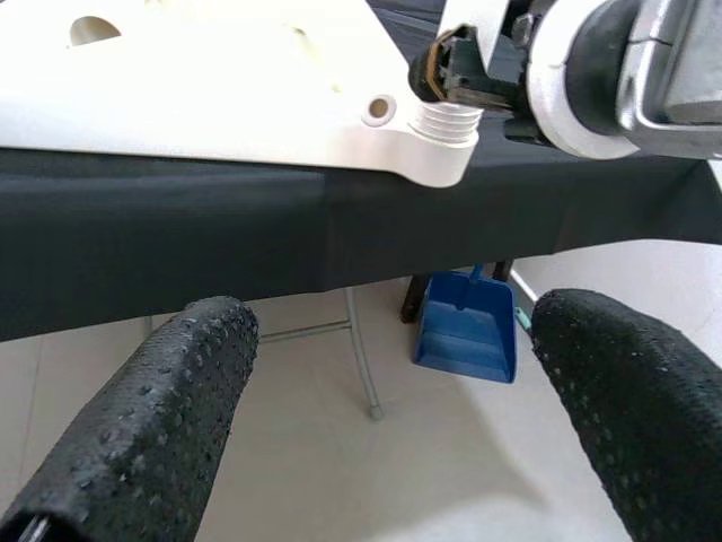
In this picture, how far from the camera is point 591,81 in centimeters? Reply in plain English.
Point 591,81 sits about 17.8 cm away.
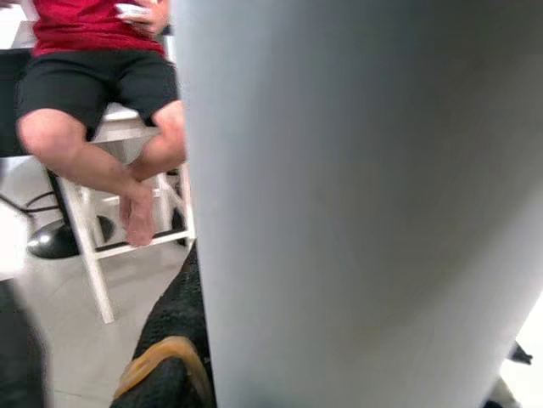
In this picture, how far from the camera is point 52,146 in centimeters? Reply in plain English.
Point 52,146 sits about 75.8 cm away.
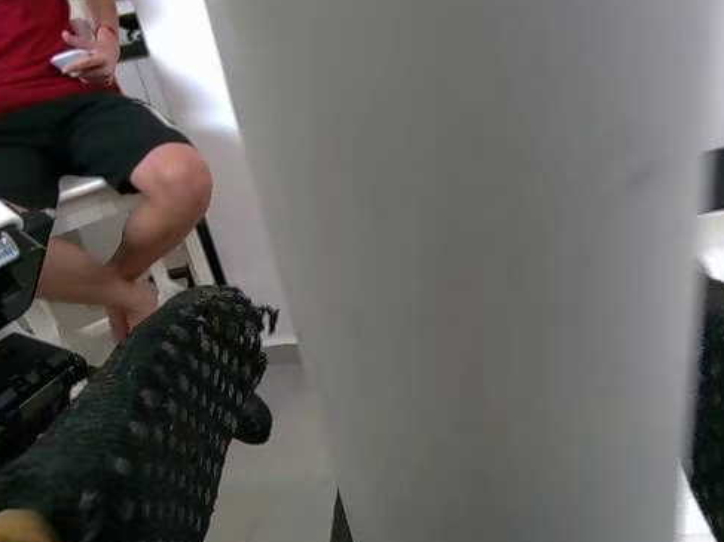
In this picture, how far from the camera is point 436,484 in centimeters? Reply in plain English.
Point 436,484 sits about 6.5 cm away.
